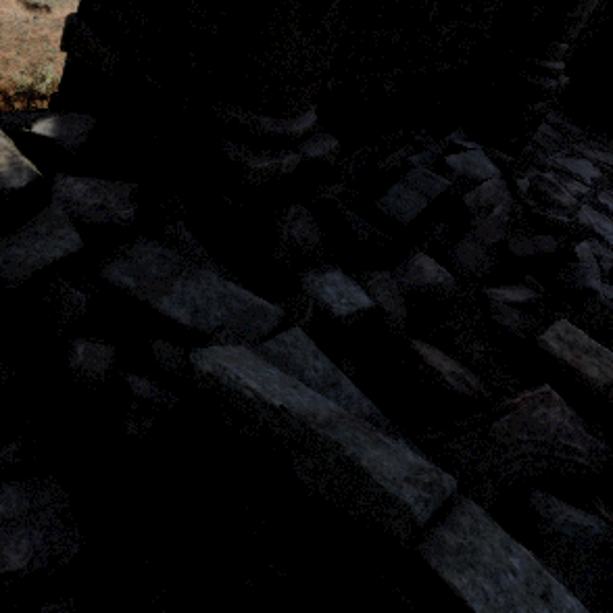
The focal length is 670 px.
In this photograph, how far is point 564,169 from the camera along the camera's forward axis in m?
9.60

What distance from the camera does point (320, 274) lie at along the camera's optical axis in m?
4.56

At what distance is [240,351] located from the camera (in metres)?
3.11

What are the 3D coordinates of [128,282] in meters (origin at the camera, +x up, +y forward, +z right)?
(0.15, 3.69, -0.99)

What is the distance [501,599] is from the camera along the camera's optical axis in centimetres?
246

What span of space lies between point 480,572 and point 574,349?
2.45 meters

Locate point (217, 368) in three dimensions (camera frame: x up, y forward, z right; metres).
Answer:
(-0.23, 2.79, -0.37)

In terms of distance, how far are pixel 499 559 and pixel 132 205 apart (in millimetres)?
2596

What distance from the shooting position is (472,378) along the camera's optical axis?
13.7 ft

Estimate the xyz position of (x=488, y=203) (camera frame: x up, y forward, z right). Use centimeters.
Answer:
(98, 616, 167)

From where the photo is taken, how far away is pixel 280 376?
302 cm

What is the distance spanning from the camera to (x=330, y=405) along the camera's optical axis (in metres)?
2.94

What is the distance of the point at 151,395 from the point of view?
3.21m

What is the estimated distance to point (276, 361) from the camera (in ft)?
11.2
